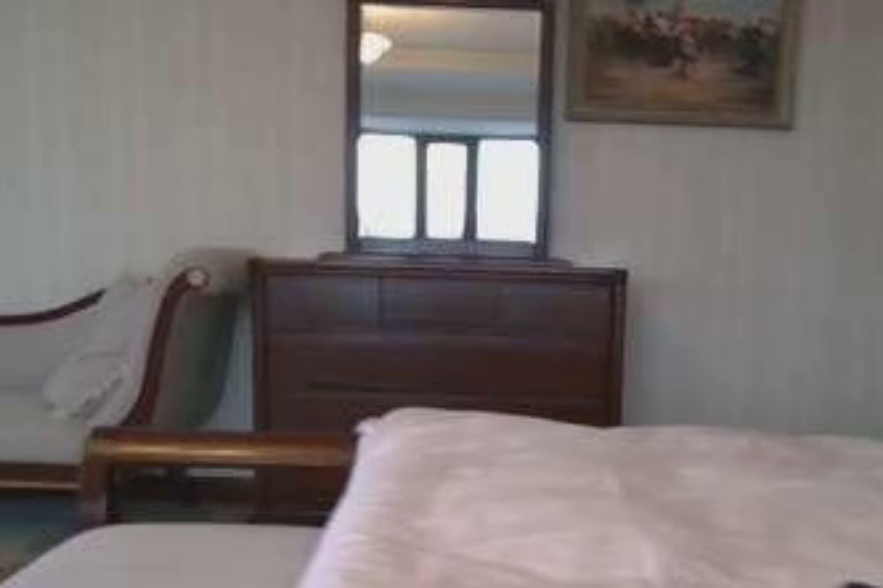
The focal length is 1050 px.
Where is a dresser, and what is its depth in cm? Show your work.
Pixel: (367, 337)
Edge pixels: (255, 345), (621, 345)
Size in the image = 621 − 255 = 366 px
Real size ≈ 112.9 cm
Depth = focal length × real size ÷ size in the image = 1050 × 112.9 ÷ 366 = 323.9 cm
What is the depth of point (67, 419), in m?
3.03
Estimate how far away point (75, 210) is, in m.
3.57
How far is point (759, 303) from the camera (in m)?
3.77
